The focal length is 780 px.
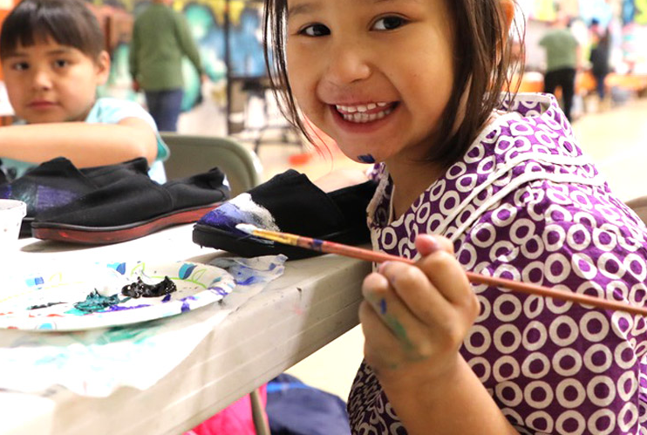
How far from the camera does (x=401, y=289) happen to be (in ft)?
1.76

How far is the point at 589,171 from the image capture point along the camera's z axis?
2.54 ft

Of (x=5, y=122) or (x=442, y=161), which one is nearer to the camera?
(x=442, y=161)

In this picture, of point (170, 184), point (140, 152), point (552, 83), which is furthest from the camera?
point (552, 83)

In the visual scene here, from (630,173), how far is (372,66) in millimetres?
6213

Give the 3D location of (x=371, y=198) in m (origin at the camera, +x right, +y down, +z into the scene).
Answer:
(0.06, -0.03, 1.02)

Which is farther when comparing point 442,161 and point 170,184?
point 170,184

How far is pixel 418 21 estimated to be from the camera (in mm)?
808

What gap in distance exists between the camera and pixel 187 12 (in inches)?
285

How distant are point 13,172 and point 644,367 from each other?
1.15 meters

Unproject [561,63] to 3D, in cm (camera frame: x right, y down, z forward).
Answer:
(297, -193, 986)

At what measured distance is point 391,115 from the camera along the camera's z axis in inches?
33.1

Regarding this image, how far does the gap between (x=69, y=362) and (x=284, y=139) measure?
773cm

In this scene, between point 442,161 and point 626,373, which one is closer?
point 626,373

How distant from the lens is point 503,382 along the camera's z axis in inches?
26.6

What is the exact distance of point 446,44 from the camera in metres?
0.83

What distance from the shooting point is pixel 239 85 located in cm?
797

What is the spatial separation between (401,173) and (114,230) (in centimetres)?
35

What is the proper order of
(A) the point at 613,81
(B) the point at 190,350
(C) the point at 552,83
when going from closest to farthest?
(B) the point at 190,350 < (C) the point at 552,83 < (A) the point at 613,81

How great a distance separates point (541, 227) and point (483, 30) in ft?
0.89

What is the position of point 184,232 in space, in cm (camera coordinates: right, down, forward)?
(-18, 2, 102)

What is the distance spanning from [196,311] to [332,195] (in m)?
0.38

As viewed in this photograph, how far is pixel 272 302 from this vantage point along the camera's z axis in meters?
0.69
